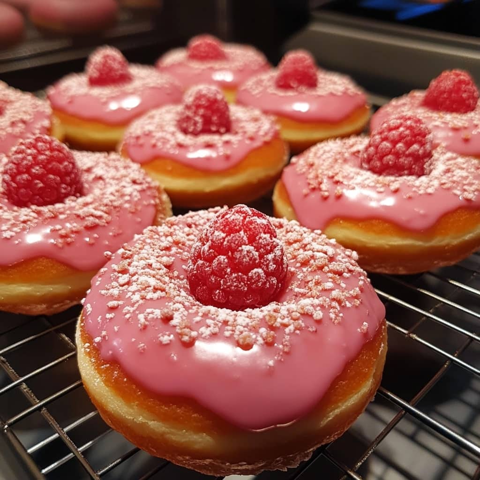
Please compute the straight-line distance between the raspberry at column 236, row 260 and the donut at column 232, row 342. 23 millimetres
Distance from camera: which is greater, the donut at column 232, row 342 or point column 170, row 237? point column 170, row 237
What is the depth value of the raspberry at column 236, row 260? 202 millimetres
